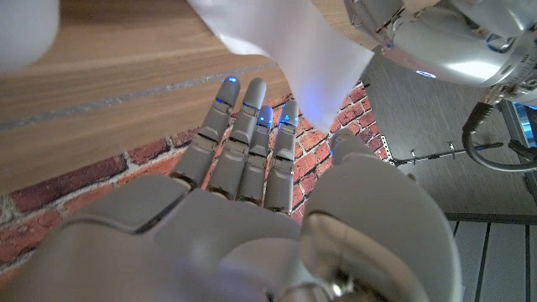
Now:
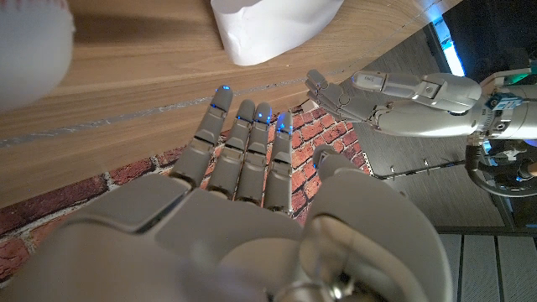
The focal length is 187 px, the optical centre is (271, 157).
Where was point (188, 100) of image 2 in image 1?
[194, 78]
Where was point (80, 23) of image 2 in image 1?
out of view
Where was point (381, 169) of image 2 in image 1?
[401, 153]
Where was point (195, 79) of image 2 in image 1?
[199, 54]
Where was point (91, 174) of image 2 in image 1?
[112, 153]
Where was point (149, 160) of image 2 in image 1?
[164, 141]
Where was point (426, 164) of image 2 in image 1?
[452, 147]
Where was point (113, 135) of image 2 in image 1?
[126, 114]
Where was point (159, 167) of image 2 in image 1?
[173, 148]
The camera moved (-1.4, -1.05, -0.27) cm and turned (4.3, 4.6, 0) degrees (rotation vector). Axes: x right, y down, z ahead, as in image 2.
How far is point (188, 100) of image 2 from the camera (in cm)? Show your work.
Match in image 1: (194, 78)
Lens distortion: small, but non-square pixels can throw off triangulation
Depth ≈ 30.2 cm
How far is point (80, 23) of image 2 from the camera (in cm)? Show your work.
Match in image 1: out of view, so can't triangulate
Depth ≈ 12.6 cm
